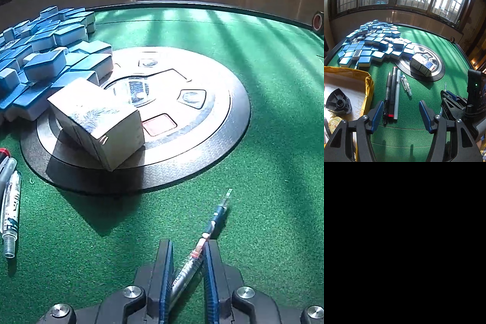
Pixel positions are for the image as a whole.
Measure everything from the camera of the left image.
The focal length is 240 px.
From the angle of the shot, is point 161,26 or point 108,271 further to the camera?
point 161,26

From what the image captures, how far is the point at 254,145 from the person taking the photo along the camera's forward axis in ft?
0.576

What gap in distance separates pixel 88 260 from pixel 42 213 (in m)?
0.051

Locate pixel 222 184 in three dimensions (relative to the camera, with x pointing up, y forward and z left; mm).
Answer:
(-15, 154, -41)

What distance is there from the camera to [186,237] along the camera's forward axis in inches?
5.19

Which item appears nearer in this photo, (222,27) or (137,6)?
(222,27)

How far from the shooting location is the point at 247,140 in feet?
0.588

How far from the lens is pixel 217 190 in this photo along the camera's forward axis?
151 mm

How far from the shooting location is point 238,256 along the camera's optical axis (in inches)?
4.78

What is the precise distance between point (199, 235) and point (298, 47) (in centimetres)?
38.3

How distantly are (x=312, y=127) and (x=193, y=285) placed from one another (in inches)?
7.09

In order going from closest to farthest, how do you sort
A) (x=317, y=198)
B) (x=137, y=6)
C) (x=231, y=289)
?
(x=231, y=289)
(x=317, y=198)
(x=137, y=6)

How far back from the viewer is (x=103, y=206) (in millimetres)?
148

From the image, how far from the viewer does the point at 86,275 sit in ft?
0.389

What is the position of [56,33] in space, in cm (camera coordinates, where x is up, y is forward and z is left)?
(19.1, 28.4, 15.7)

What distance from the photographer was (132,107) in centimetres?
15.0

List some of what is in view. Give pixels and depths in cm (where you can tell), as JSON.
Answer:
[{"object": "clear pen", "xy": [206, 235]}, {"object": "green table", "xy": [316, 159], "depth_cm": 16.5}]

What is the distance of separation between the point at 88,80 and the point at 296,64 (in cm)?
27.9
